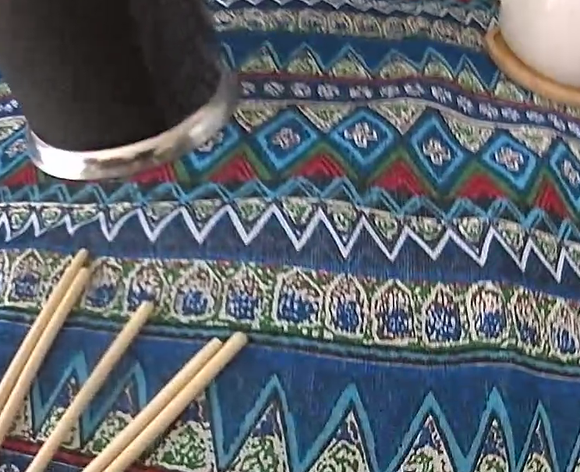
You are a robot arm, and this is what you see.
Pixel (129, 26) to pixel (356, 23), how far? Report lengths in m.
Approx. 0.177 m.

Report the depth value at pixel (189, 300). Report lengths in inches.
Approx. 6.7 in.

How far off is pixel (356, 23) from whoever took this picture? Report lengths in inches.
Approx. 11.7 in.

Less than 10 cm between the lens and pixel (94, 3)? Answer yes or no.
No.

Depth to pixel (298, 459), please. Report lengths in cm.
Approx. 13.7 cm.

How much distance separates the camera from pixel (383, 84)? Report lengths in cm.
Approx. 25.0 cm.

